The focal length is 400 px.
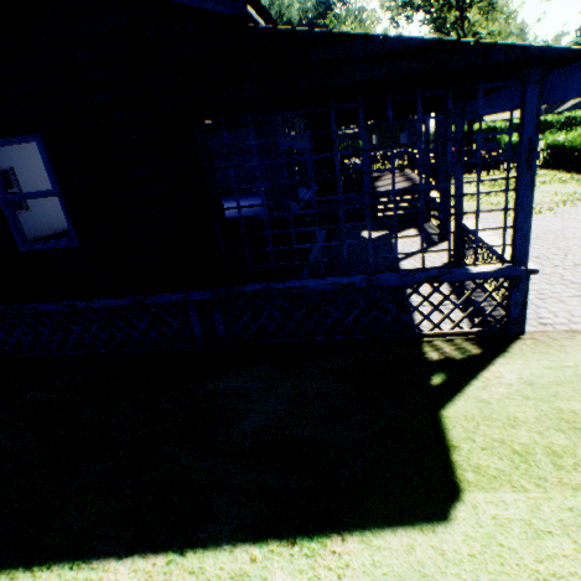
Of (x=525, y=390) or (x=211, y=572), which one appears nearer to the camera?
(x=211, y=572)

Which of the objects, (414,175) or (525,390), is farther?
(414,175)

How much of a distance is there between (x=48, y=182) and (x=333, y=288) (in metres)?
15.3

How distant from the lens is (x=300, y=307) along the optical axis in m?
6.93

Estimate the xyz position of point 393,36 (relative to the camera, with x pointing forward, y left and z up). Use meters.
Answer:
(4.30, -1.12, 2.70)

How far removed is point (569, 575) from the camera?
253 centimetres

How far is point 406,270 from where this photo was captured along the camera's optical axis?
224 inches

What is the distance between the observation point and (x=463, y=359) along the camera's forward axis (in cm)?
528

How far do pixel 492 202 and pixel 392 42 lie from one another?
44.7 feet

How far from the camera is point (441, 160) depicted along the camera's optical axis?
10.5 metres

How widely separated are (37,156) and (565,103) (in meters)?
80.6

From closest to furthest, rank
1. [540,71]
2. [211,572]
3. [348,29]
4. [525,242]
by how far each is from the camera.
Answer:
[211,572] → [540,71] → [525,242] → [348,29]

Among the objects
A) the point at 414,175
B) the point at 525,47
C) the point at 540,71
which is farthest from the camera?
the point at 414,175

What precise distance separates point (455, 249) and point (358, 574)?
13.7 feet

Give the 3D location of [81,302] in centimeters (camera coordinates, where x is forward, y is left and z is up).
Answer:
(667, 334, -22)

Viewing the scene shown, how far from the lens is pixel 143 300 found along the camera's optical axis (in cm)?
645

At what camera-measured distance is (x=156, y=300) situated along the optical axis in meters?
6.41

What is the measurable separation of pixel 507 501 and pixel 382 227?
37.4ft

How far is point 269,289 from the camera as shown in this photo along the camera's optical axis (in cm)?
600

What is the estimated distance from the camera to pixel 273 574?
9.62 feet

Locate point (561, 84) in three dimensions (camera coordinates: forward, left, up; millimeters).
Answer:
(4963, -3489, 2622)

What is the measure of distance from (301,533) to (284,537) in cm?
15
